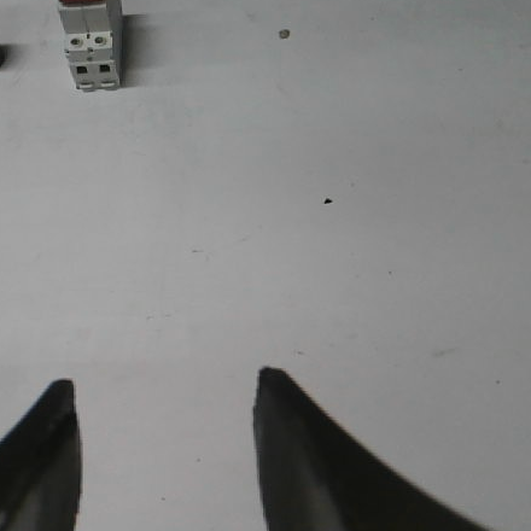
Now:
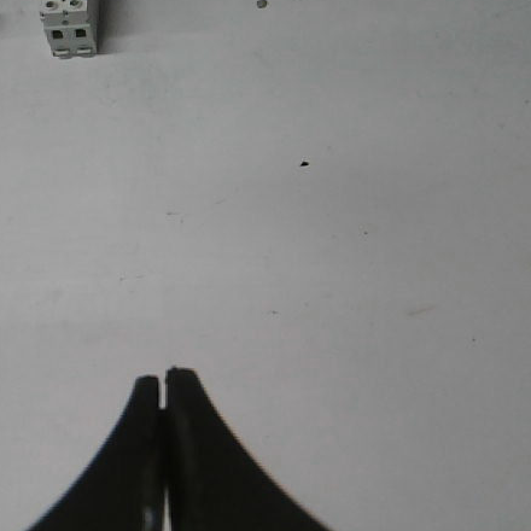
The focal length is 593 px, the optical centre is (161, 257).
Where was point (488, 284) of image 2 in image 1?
[511, 326]
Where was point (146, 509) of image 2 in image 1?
on the gripper
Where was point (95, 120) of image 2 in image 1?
[120, 155]
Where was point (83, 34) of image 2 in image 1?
[108, 69]
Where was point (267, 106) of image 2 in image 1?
[290, 141]
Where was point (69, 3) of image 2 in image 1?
[94, 40]
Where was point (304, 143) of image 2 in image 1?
[326, 180]
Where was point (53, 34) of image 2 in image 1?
[78, 69]
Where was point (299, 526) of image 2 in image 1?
on the gripper
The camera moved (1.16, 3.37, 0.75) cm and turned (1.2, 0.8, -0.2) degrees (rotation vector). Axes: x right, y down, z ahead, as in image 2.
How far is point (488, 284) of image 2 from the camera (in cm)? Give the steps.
In image 1: (511, 326)
Lens distortion: small
Corrected for the turn = (511, 326) rotated by (-1.2, -0.8, 0.2) degrees = (501, 339)
Disparity in y = 339 − 284 = 55 px
Pixels from centre = 339 − 257 = 82 px
Depth = (focal length × move down − pixels from centre × move ahead) / disparity = (593 × 3.37 − 82 × 0.75) / 55 = (1998.41 − 61.5) / 55 = 1936.91 / 55 = 35.2 cm
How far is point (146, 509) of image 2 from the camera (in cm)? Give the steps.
In image 1: it moves with the camera, so can't triangulate
Depth ≈ 7.1 cm
